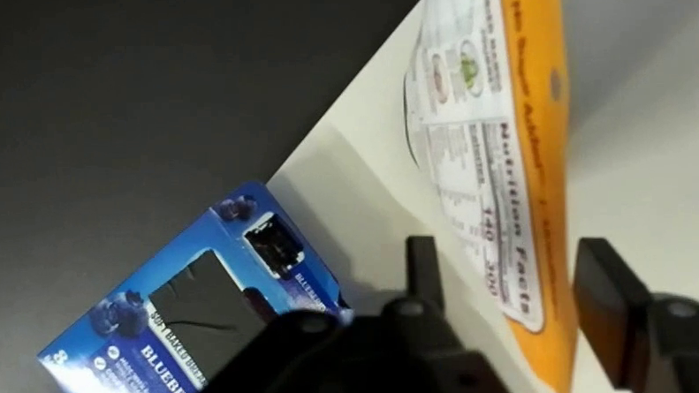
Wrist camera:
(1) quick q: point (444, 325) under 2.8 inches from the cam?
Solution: Nope
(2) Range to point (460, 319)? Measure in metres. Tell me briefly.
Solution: Relative to the camera, point (460, 319) sits at a depth of 0.348 metres.
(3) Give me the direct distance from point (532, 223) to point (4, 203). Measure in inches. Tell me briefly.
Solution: The real-world distance between point (532, 223) and point (4, 203) is approximately 21.6 inches.
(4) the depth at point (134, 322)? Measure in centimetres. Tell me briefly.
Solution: Measured from the camera, point (134, 322) is 34.8 centimetres away.
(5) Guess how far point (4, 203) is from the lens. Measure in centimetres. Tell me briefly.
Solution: Point (4, 203) lies at roughly 58.2 centimetres from the camera.
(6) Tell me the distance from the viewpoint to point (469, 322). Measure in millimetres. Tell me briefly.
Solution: The depth of point (469, 322) is 347 millimetres.
